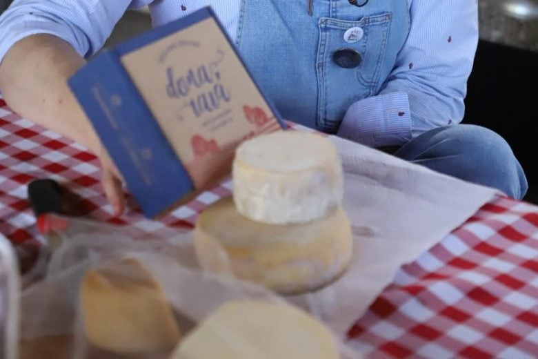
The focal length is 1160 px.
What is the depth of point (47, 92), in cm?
144.1
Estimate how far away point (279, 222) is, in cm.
112.9
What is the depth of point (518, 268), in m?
1.22
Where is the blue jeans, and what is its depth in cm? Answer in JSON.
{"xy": [468, 157], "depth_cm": 155.5}
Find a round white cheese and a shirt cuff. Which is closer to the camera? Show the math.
Round white cheese: at (273, 248), depth ≈ 111.3 cm
Shirt cuff: at (379, 121), depth ≈ 171.6 cm
Compare the depths: 111.3 < 171.6
Closer: round white cheese
